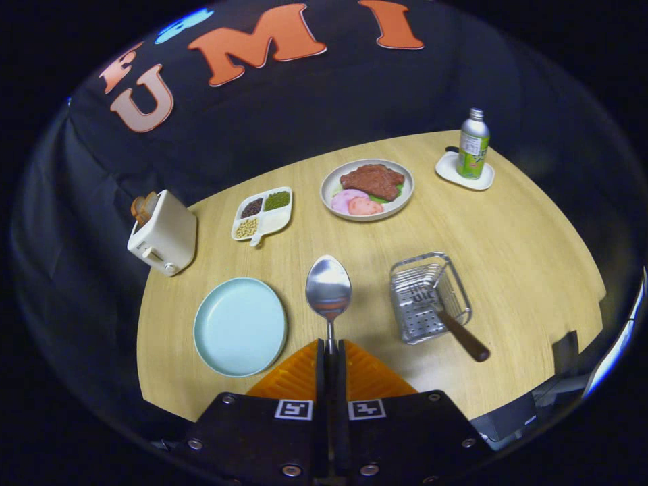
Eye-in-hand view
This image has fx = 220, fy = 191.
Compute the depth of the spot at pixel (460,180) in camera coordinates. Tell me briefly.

Depth: 42.3 cm.

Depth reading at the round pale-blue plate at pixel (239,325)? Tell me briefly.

Depth: 36.1 cm.

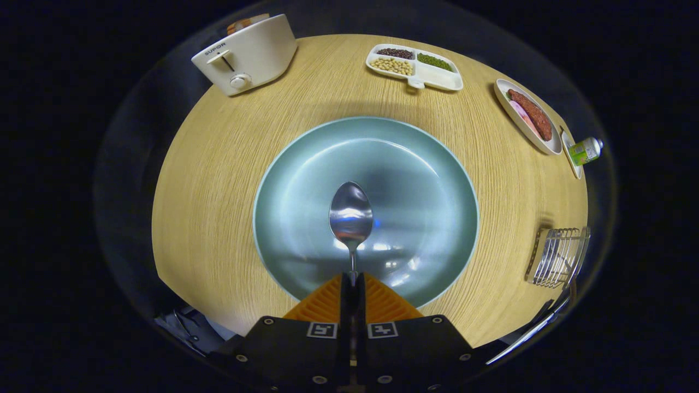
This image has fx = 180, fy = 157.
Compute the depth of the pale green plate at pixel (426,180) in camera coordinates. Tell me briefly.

Depth: 17.4 cm.

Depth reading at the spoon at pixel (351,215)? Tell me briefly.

Depth: 16.2 cm.

